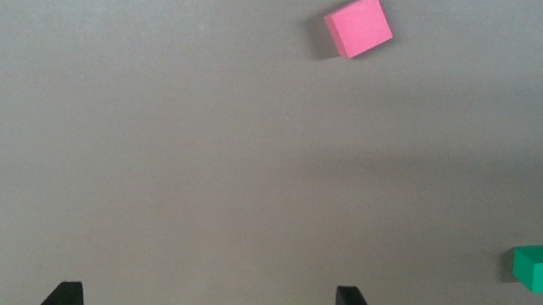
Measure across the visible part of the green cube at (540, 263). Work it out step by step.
Physical size: about 7.0 cm
Edges: (540, 245), (540, 293)
Size in pixels = 293 - 245 = 48 px
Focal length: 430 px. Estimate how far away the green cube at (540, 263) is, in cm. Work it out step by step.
Depth = focal length * physical size / size in pixels = 430 * 7.0 / 48 = 62.7 cm
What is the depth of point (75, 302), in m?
0.145
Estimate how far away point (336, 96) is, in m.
0.614
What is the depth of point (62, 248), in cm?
70.0
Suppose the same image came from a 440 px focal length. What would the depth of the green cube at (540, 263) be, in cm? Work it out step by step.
Depth = focal length * physical size / size in pixels = 440 * 7.0 / 48 = 64.2 cm
